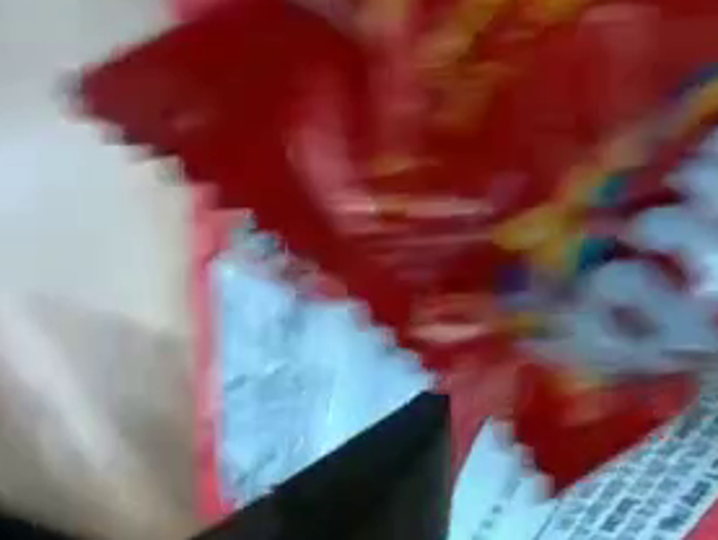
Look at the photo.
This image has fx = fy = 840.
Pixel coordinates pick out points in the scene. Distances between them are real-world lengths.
From the spot at (x=680, y=390) to the spot at (x=475, y=380) it is 2.5 centimetres.
Seen from the camera, the spot at (x=677, y=297) lies at a depth of 8.4 centimetres.
From the viewpoint of this photo, the spot at (x=493, y=107) is 7.9 centimetres away.
Between the red candy packet at (x=690, y=203) and the spot at (x=475, y=380), the nearer to the camera turns out to be the red candy packet at (x=690, y=203).
The spot at (x=623, y=58) sits 7.1 centimetres from the camera.
The picture puts the spot at (x=659, y=27) at a depth of 6.8 centimetres.
